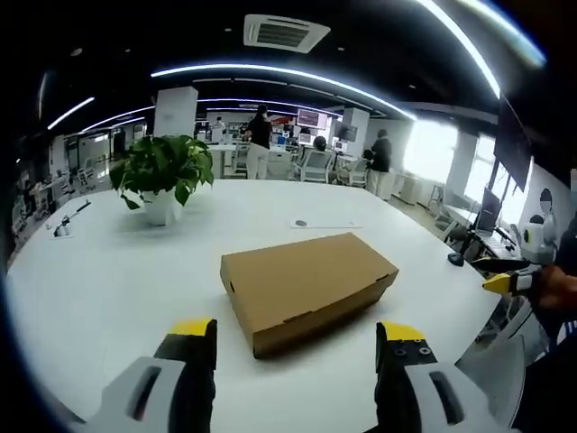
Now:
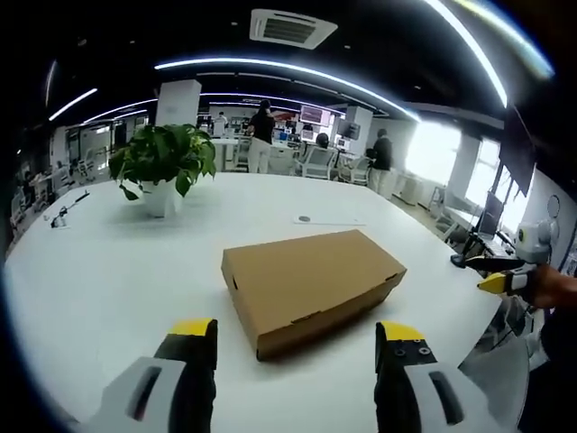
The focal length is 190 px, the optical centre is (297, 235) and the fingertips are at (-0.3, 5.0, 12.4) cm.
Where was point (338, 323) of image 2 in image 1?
[332, 322]
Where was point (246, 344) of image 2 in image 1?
[244, 342]
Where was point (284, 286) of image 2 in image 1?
[278, 288]
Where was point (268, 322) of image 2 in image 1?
[262, 322]
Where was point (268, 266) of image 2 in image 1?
[262, 270]
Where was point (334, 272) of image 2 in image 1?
[326, 274]
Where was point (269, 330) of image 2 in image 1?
[262, 329]
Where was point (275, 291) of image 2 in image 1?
[269, 292]
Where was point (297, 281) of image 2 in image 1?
[291, 284]
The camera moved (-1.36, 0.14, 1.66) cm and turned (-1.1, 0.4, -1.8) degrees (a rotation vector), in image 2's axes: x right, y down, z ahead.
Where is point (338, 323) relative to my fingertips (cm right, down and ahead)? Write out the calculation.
Match in image 1: (332, 322)
Lens distortion: too large to triangulate
Depth ≈ 27.9 cm
Right of the camera ≈ 6.6 cm
Down from the camera ≈ 14.2 cm
Offset = (right, down, depth) - fingertips = (6.6, 14.2, 27.9) - (-0.3, 5.0, 12.4) = (6.9, 9.2, 15.5) cm
Is that point where the fingertips would close? no
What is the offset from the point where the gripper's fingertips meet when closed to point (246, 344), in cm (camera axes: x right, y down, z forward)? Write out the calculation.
Match in image 1: (244, 342)
Lens distortion: too large to triangulate
Depth ≈ 24.4 cm
Right of the camera ≈ -7.6 cm
Down from the camera ≈ 16.3 cm
Offset = (right, down, depth) - fingertips = (-7.6, 16.3, 24.4) - (-0.3, 5.0, 12.4) = (-7.3, 11.3, 12.0) cm
Is that point where the fingertips would close? no
